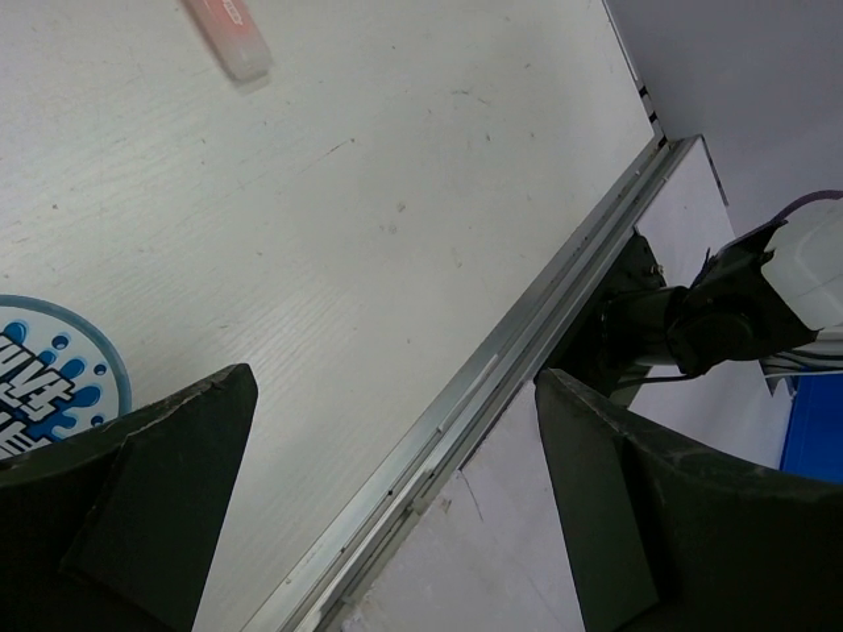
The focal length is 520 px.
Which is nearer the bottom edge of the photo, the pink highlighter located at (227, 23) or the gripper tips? the gripper tips
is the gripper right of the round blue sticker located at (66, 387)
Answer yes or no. yes
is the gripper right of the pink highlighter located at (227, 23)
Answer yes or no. yes
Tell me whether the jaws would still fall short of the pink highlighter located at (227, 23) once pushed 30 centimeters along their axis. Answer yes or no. no
